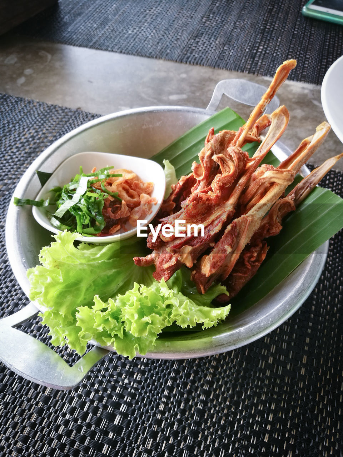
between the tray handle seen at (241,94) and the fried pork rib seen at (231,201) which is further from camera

the tray handle

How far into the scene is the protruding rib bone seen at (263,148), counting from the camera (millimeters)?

The protruding rib bone seen at (263,148) sits about 333 mm away.

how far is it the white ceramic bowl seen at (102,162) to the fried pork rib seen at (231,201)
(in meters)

Somewhere around 0.118 m.

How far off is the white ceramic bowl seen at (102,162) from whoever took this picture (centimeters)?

38.2 cm from the camera.

